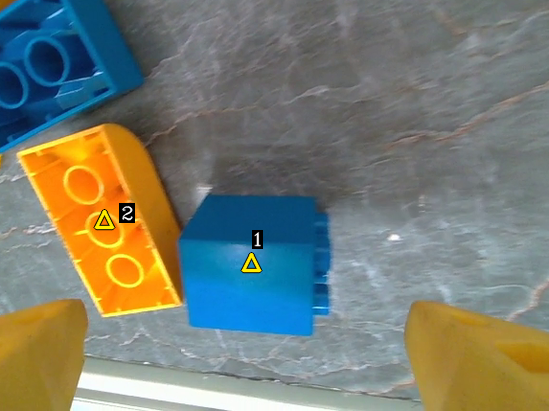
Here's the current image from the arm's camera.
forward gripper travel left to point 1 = 1.5 centimetres.
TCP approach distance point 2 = 3.6 centimetres.
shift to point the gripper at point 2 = 4.7 centimetres left / 0.6 centimetres up.
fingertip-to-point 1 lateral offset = 0.1 centimetres right.
